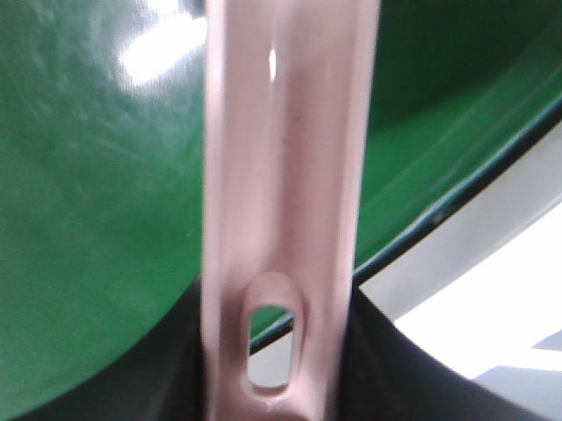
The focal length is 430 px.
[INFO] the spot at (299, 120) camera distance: 3.8 in.
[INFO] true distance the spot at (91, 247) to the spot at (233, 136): 6.7 in.
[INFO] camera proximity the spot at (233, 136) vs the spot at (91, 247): The spot at (233, 136).
